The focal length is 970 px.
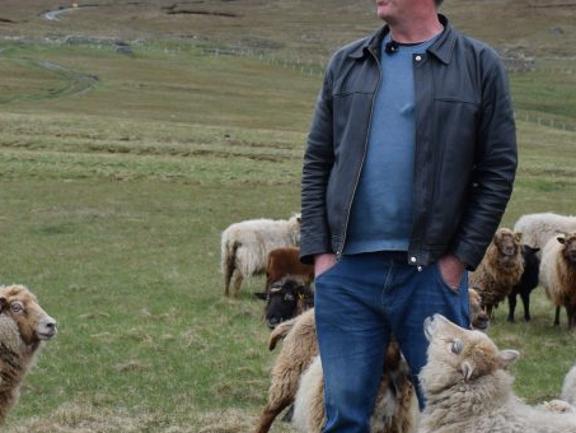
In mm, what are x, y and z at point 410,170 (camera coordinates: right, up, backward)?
(706, 272, -5644)

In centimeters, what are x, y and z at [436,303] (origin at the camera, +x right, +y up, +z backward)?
(87, -50, -577)

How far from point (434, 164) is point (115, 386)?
23.0 ft

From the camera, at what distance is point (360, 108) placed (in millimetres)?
5782

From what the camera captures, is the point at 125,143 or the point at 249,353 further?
the point at 125,143

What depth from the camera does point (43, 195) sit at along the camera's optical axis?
92.5 feet

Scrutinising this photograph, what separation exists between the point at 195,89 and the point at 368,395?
2653 inches

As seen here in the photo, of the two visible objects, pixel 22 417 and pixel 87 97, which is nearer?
pixel 22 417

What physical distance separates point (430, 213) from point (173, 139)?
37.7 metres

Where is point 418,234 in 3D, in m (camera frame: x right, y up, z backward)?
(0.75, -0.10, -5.60)

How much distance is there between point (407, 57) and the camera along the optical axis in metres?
5.80

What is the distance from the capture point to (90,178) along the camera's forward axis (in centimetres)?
3152

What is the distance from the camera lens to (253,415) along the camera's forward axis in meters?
10.2

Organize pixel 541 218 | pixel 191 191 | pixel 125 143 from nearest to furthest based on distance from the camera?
pixel 541 218 < pixel 191 191 < pixel 125 143

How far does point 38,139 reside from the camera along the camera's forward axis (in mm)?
39705

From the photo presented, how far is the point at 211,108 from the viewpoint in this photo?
202 ft

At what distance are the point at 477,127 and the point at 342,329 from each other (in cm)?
145

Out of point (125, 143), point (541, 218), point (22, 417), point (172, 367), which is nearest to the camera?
point (22, 417)

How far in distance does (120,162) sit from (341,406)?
97.7ft

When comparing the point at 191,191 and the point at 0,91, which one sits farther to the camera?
the point at 0,91

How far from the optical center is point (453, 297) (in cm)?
580

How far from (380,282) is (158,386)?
20.7ft

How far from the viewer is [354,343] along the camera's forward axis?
5.98 meters
